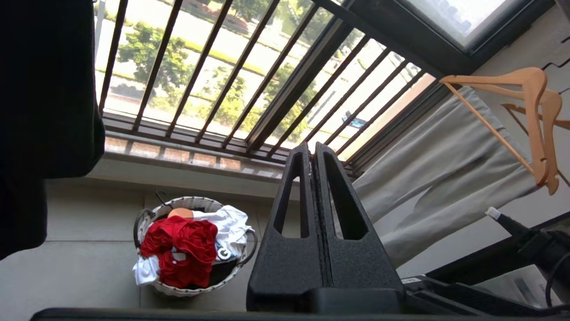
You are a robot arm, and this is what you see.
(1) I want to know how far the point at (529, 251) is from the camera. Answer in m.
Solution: About 0.49 meters.
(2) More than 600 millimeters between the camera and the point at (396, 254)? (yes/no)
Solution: Yes.
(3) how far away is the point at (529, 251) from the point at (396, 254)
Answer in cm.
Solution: Estimated: 57 centimeters.
